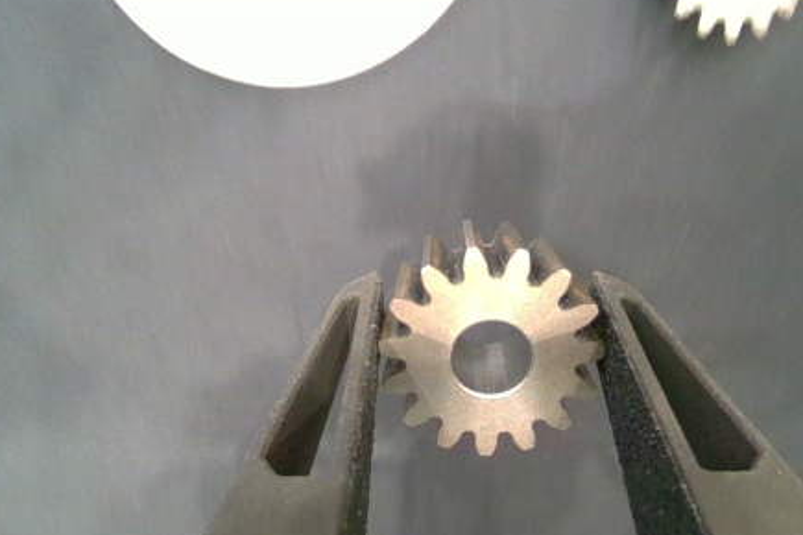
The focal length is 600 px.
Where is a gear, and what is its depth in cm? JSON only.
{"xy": [501, 288], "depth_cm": 10.3}
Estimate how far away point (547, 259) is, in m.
0.11
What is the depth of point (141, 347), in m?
0.22
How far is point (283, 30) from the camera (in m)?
0.18
